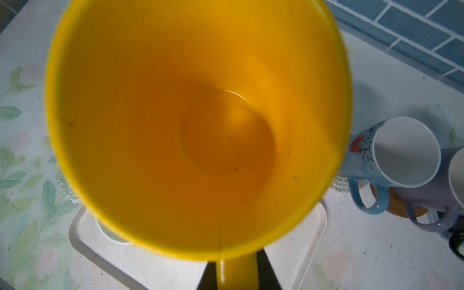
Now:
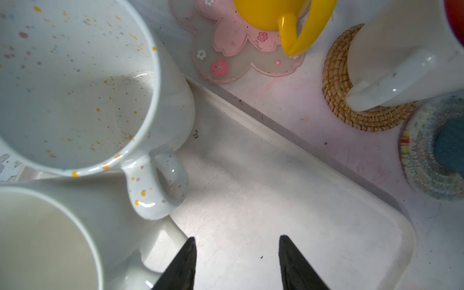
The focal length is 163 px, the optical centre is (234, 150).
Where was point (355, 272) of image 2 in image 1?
[293, 238]
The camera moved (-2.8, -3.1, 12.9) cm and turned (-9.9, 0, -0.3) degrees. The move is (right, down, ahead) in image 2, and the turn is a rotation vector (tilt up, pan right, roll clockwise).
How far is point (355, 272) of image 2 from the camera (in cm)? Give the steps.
Same point in image 1: (293, 238)
Lens distortion: small, but non-square pixels can throw off triangulation
Depth ≈ 17.7 cm
